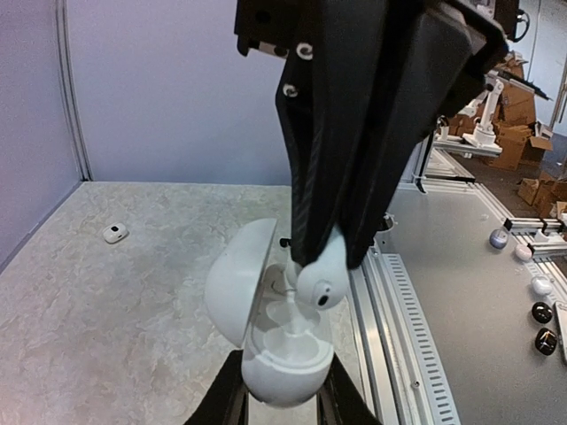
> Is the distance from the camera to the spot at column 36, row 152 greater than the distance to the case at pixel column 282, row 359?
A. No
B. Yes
B
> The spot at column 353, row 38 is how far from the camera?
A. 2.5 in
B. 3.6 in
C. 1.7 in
A
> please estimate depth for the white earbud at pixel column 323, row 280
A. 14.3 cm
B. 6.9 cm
B
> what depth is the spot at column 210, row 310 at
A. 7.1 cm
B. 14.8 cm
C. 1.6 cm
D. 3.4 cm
A
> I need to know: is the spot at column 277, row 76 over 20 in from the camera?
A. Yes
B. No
A
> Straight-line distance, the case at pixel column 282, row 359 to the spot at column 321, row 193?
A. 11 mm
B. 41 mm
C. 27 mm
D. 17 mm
B
